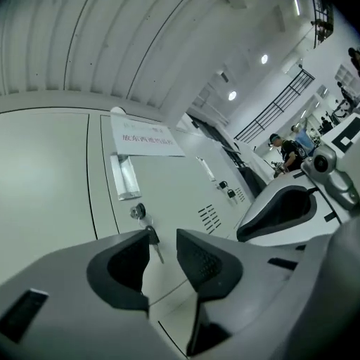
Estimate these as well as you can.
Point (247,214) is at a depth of 11.5 cm.
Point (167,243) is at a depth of 16.6 cm.
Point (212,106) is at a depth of 443.9 cm.
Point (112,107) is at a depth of 84.2 cm.
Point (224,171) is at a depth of 50.1 cm.
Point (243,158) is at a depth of 124.8 cm.
